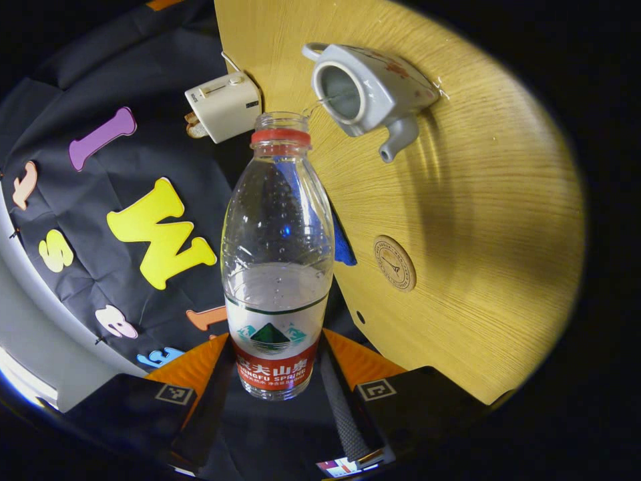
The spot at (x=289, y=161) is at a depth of 8.9 cm.
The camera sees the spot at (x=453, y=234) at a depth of 15.8 cm.
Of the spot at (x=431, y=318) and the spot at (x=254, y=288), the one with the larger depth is the spot at (x=431, y=318).
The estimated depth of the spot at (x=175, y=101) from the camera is 43.6 cm.
